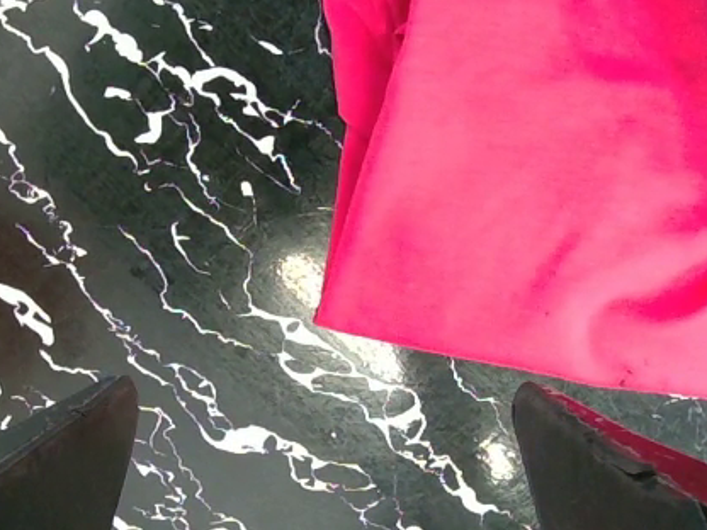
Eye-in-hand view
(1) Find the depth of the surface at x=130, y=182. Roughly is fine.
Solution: around 0.29 m
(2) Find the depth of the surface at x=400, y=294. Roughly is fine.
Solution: around 0.27 m
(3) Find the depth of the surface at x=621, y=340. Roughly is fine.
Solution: around 0.27 m
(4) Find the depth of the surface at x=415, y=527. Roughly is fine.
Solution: around 0.33 m
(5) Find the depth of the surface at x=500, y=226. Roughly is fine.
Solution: around 0.26 m
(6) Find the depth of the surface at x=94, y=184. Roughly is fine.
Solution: around 0.30 m
